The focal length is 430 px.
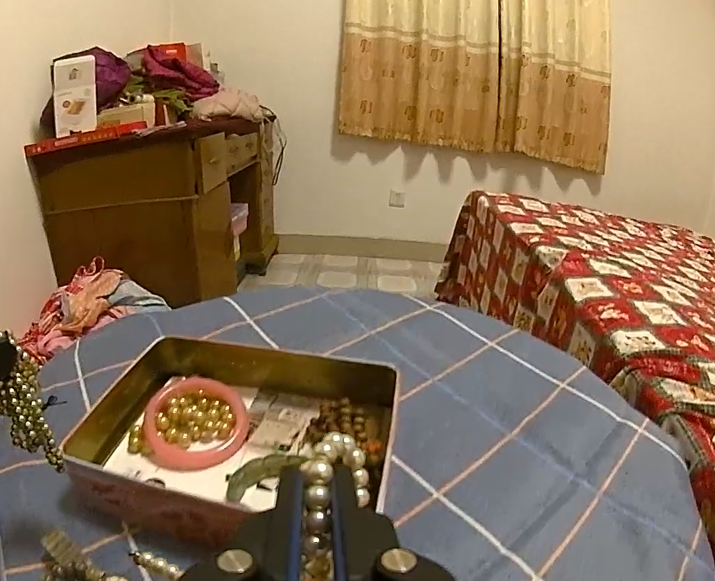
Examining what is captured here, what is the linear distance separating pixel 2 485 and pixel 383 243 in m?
2.310

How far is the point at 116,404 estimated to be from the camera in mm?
267

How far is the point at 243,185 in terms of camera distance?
1.904 metres

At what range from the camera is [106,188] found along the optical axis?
3.672 feet

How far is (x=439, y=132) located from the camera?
211.4cm

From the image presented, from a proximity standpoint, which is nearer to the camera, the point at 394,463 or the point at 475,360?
the point at 394,463

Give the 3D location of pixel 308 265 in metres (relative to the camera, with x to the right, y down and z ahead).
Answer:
(-0.260, -0.135, 2.299)

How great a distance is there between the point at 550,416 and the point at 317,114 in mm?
2131

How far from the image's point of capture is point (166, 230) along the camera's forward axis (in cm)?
117.9

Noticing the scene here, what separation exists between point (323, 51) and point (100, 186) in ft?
4.663

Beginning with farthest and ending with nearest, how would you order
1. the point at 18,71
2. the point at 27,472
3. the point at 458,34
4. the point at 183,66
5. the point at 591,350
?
the point at 458,34
the point at 183,66
the point at 18,71
the point at 591,350
the point at 27,472

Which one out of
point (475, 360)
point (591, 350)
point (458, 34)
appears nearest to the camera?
point (475, 360)

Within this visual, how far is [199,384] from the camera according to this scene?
1.003ft

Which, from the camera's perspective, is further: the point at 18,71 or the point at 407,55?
the point at 407,55

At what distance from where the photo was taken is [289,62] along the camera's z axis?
2.019 meters

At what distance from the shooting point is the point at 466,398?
35.1cm

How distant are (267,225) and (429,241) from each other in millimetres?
920

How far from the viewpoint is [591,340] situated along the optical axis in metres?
0.570

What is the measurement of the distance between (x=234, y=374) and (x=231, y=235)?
1252mm

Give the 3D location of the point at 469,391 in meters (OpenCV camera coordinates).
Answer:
(0.101, 0.086, 0.360)

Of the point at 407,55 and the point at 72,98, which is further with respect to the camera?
the point at 407,55

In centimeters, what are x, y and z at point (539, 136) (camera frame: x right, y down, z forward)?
(98.5, -86.3, 205.9)

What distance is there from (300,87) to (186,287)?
137.8 cm
